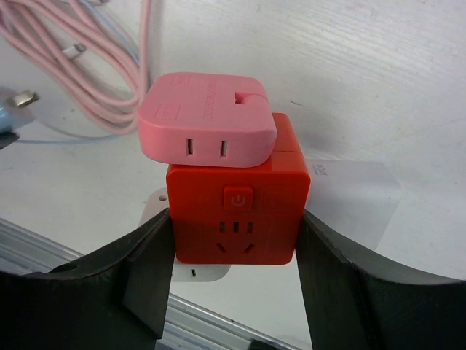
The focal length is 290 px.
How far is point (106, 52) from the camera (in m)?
0.269
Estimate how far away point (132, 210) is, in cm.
33.0
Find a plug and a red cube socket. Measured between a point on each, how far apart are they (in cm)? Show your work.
Plug: at (201, 119), depth: about 10.7 cm
Red cube socket: at (235, 215), depth: about 12.6 cm
Gap in the image plane: about 4.0 cm
Depth gap = 12.6 - 10.7 = 1.9 cm
Distance = sqrt(gap in the image plane^2 + depth gap^2) = sqrt(4.0^2 + 1.9^2) = 4.4 cm
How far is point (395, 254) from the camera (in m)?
0.283
